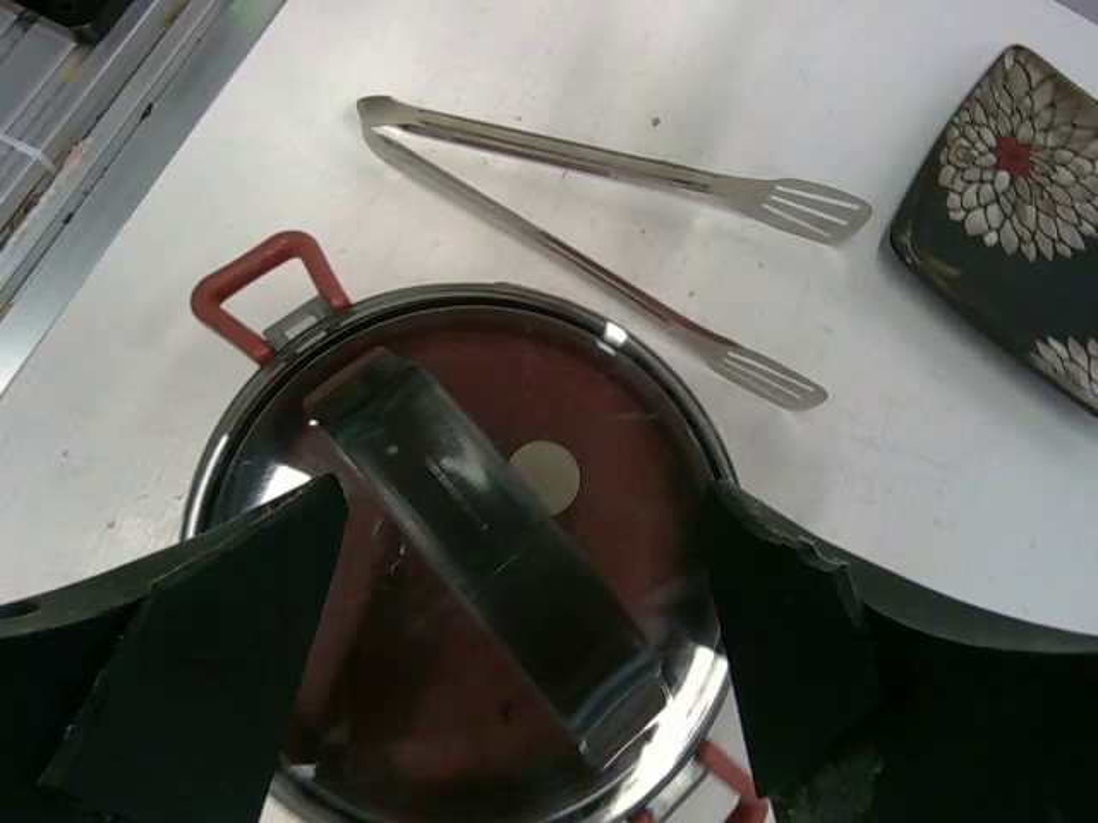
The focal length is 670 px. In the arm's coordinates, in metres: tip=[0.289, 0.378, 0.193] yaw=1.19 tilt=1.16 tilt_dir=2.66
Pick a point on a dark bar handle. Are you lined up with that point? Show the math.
Dark bar handle: pixel (488, 556)
Spot straight below the gripper: (521, 496)
Gap right in the image: about -0.009 m
Gap up in the image: about -0.013 m
Image right, in the arm's axes = (cos(yaw), sin(yaw)) = (cos(1.19), sin(1.19)) = (0.372, 0.928)
Image up, in the arm's axes = (-sin(yaw), cos(yaw)) = (-0.928, 0.372)
Move = gap right * image right + gap up * image up = -0.009 * (0.372, 0.928) + (-0.013) * (-0.928, 0.372) = (0.009, -0.013) m
Goal = tip + move = (0.289, 0.378) + (0.009, -0.013) = (0.298, 0.365) m
Length of the move = sqrt(0.009^2 + (-0.013)^2) = 0.016 m
Lined up (within 0.02 m)? 0.016 < 0.02, so yes
